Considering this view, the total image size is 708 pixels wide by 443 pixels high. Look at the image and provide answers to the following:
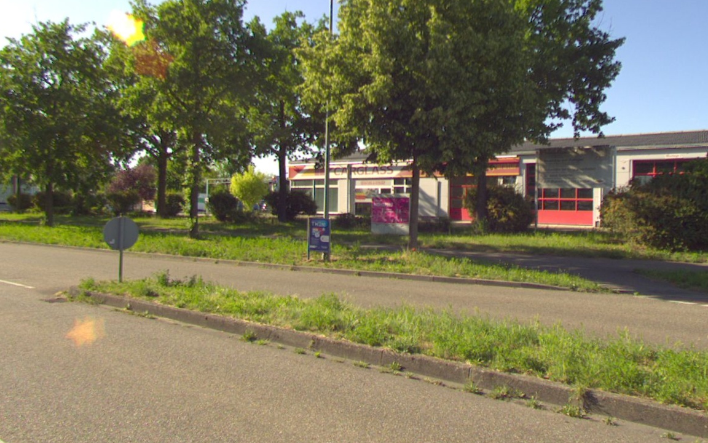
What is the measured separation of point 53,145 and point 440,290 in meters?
21.9

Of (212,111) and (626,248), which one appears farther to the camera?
(212,111)

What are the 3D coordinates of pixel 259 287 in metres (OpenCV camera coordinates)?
(-1.90, 1.30, 12.64)

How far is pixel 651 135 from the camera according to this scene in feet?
121

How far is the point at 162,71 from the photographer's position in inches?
822

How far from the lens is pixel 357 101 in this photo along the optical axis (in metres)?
13.8

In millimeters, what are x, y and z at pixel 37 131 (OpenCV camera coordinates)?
(-13593, -3773, 27098)

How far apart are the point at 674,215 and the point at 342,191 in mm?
28044

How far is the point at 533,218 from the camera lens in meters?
23.4

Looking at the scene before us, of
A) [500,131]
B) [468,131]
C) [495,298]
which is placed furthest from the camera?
[500,131]

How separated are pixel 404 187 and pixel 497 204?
83.5 feet

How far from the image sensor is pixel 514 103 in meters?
14.6

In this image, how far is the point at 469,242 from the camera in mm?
22111

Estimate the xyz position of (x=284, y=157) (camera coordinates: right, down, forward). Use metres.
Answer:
(-3.51, -3.22, 31.74)

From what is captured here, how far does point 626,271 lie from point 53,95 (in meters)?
25.6

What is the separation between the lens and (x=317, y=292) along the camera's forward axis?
466 inches

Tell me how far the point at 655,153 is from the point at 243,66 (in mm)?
20547

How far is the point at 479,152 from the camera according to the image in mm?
14757

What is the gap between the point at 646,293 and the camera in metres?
12.7

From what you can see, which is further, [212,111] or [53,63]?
[53,63]

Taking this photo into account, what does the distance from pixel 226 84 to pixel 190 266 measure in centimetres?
692

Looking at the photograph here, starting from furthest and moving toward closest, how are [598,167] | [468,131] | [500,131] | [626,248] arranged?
[598,167] > [626,248] > [500,131] > [468,131]

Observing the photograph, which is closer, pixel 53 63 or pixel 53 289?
pixel 53 289
